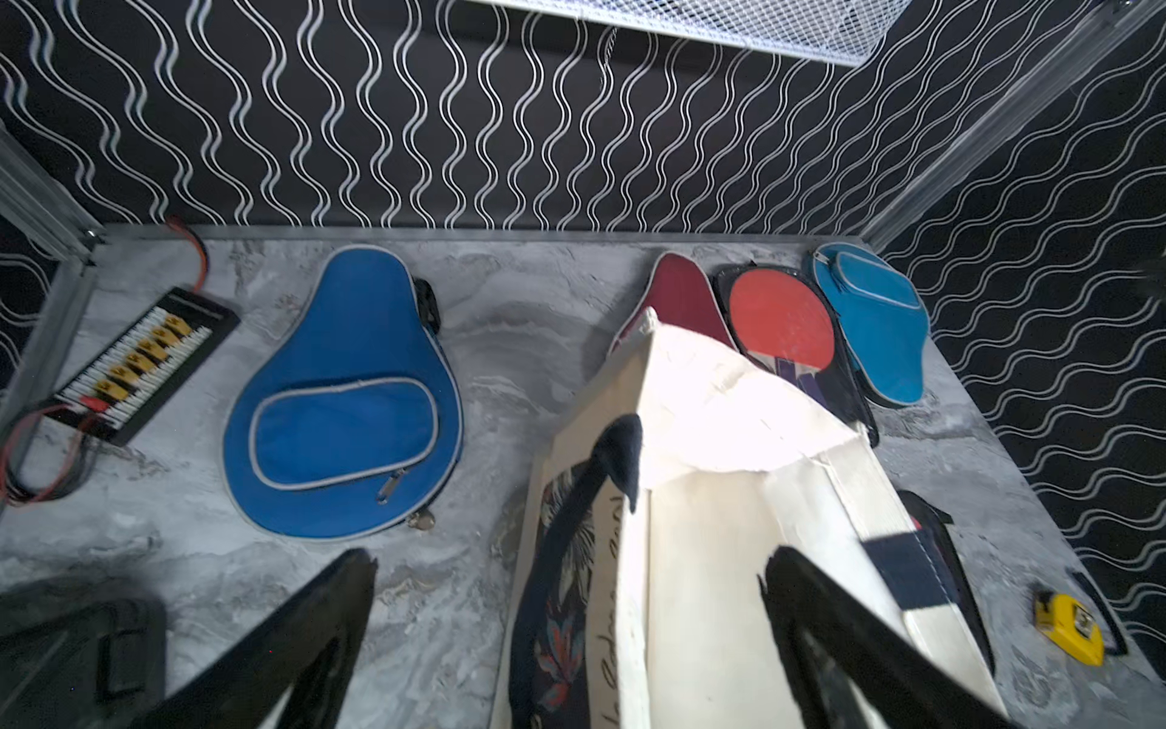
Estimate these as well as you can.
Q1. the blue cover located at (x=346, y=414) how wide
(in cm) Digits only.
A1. 19.5

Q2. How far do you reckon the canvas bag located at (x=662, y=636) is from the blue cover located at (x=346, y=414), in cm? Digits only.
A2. 31.4

